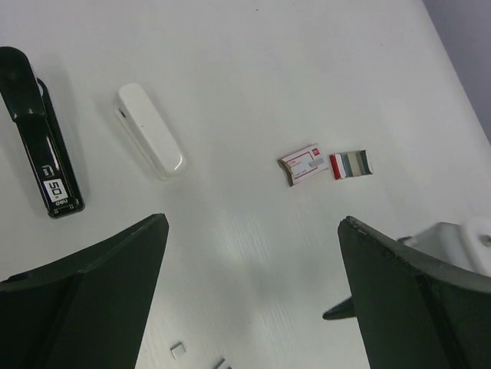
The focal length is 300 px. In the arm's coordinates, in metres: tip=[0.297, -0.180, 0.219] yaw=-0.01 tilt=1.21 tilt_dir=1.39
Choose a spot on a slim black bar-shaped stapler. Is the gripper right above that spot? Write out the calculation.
Slim black bar-shaped stapler: pixel (24, 92)
Spot straight below the gripper: (180, 253)
Offset right in the picture ≈ -0.151 m
Offset up in the picture ≈ 0.124 m
Picture right, in the arm's axes = (cos(yaw), sin(yaw)) = (cos(-0.01), sin(-0.01)) = (1.000, -0.010)
Picture up, in the arm's axes = (-sin(yaw), cos(yaw)) = (0.010, 1.000)
Move = offset right × picture right + offset up × picture up = -0.151 × (1.000, -0.010) + 0.124 × (0.010, 1.000) = (-0.150, 0.126) m
Goal = tip + move = (0.297, -0.180) + (-0.150, 0.126) = (0.147, -0.054) m
Distance to move = √((-0.150)² + 0.126²) = 0.196 m
Lined up (within 0.02 m)? 0.196 ≥ 0.02, so no
